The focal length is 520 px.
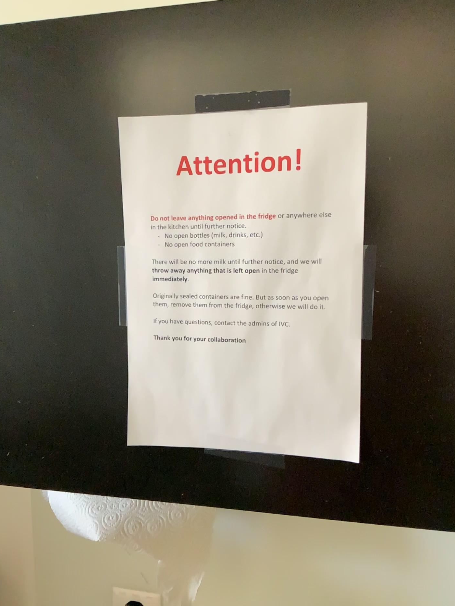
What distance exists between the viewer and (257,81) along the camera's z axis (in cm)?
43

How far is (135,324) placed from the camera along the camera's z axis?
1.56 ft

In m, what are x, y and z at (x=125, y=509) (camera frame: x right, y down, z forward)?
(-0.14, 0.28, 0.70)

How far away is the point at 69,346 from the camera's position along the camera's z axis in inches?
19.6

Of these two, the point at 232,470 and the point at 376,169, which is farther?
the point at 232,470

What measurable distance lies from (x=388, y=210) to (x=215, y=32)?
8.2 inches

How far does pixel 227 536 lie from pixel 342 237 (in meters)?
0.62

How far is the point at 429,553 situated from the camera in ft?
2.62

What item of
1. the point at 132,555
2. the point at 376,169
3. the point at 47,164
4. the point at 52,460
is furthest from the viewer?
the point at 132,555

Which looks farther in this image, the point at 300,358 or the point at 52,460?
the point at 52,460

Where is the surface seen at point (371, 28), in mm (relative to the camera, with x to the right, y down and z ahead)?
(113, -217, 409)

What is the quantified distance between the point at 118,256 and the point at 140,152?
3.7 inches

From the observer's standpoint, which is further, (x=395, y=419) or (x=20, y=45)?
(x=20, y=45)

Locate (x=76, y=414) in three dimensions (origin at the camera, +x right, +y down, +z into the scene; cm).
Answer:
(-15, 11, 50)

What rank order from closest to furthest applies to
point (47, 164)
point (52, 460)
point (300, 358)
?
1. point (300, 358)
2. point (47, 164)
3. point (52, 460)

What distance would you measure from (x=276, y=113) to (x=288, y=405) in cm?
25

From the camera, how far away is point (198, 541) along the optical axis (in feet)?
2.32

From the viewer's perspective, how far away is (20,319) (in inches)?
19.9

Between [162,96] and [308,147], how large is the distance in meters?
0.14

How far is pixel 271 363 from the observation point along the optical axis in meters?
0.46

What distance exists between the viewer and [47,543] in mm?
940

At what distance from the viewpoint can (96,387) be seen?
0.50m

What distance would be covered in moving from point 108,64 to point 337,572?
789 millimetres
